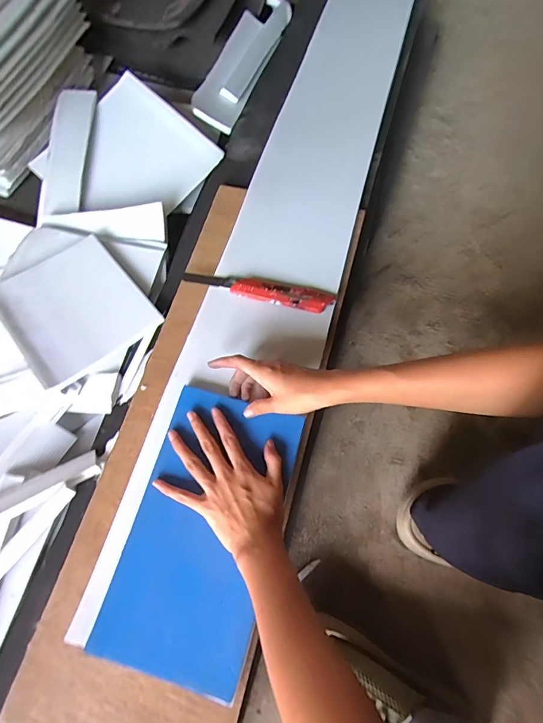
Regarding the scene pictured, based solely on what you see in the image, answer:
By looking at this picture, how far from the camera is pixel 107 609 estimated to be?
389 mm

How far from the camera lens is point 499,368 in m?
0.340

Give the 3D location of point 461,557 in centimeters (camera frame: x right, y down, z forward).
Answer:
(21.1, 21.8, 44.0)

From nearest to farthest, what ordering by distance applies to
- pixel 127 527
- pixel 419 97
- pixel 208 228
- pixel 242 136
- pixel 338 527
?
pixel 127 527
pixel 338 527
pixel 208 228
pixel 242 136
pixel 419 97

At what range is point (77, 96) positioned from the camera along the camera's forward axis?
667mm

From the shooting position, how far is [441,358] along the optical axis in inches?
14.55

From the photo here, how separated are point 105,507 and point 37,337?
9.24 inches

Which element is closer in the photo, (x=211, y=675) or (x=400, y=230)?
(x=211, y=675)

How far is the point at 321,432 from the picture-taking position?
56.3cm

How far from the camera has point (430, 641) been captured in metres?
0.479

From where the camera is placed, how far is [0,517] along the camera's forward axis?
0.448m

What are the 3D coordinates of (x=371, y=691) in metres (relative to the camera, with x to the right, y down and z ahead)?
(0.100, 0.332, 0.390)

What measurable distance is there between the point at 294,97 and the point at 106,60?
0.361 m

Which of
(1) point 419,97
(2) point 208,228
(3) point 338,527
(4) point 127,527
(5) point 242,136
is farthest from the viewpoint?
(1) point 419,97

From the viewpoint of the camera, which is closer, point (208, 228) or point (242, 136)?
point (208, 228)

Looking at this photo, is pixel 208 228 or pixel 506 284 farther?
pixel 506 284

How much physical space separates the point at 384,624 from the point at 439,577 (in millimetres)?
90

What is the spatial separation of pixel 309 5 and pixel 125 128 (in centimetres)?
44.7

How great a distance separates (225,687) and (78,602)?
0.584 feet

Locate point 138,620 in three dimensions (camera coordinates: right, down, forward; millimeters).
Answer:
(-132, 257, 385)

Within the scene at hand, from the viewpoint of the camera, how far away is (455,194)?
2.356ft

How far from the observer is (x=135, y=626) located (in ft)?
1.251

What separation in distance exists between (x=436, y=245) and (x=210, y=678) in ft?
2.194
